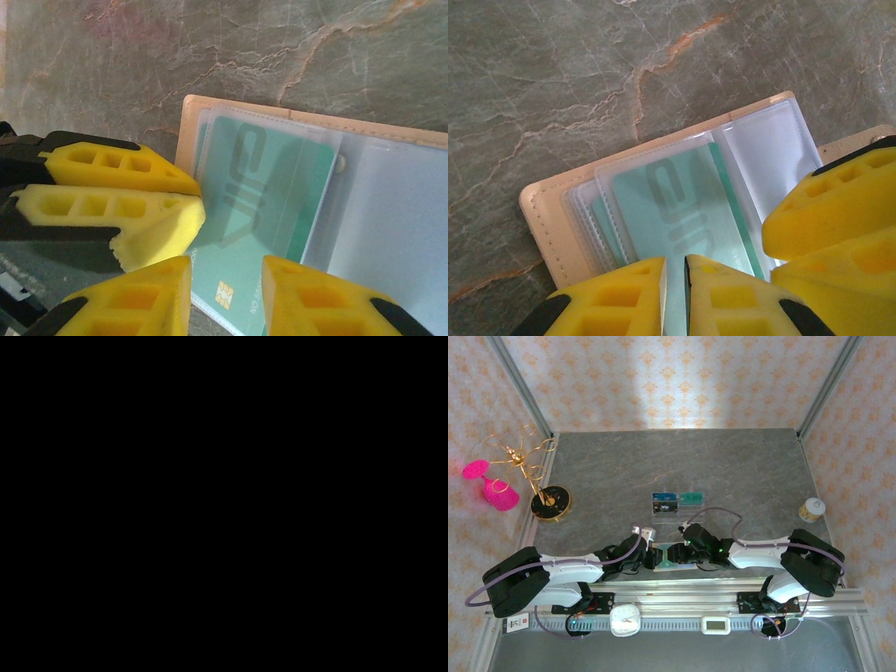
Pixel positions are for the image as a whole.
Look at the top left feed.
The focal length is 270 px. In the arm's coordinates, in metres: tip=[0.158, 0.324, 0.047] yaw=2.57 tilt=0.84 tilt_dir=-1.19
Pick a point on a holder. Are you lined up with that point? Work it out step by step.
Holder: at (392, 210)
Spot straight below the gripper: (266, 252)
Offset right in the image ≈ 0.044 m
Offset up in the image ≈ 0.021 m
Image right, in the arm's axes = (cos(yaw), sin(yaw)) = (cos(2.57), sin(2.57)) = (-0.841, 0.541)
Image up, in the arm's axes = (-sin(yaw), cos(yaw)) = (-0.541, -0.841)
Move = offset right × image right + offset up × image up = 0.044 × (-0.841, 0.541) + 0.021 × (-0.541, -0.841) = (-0.048, 0.006) m
Target = tip + move = (0.158, 0.324) + (-0.048, 0.006) = (0.110, 0.330) m
Distance to move = √((-0.048)² + 0.006²) = 0.048 m
Lined up (within 0.02 m)? 0.048 ≥ 0.02, so no
